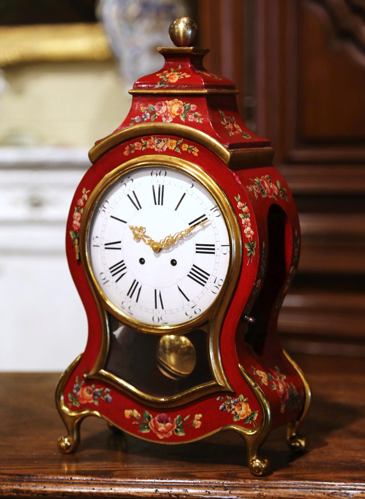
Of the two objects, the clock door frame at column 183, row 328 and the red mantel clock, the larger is the red mantel clock.
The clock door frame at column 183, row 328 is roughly 18 cm across.
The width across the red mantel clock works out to 28 cm.
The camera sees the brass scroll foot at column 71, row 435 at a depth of 133 cm.
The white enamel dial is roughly 20 cm across.
